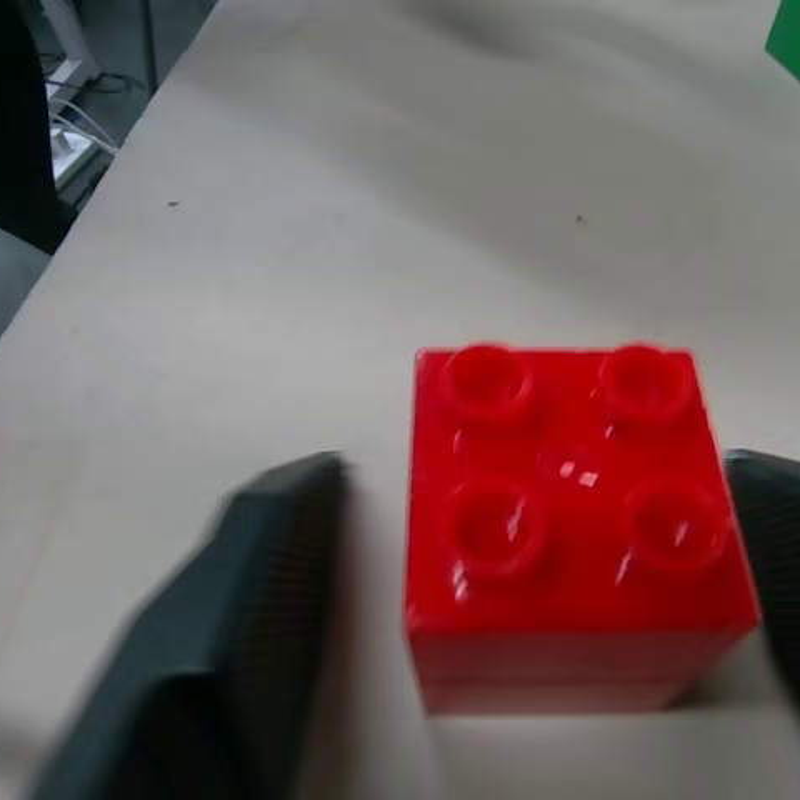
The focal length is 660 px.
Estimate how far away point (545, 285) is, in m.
0.124
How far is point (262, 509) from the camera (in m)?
0.076
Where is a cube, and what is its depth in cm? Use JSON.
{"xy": [572, 507], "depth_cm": 6.7}
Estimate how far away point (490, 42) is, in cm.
18.0
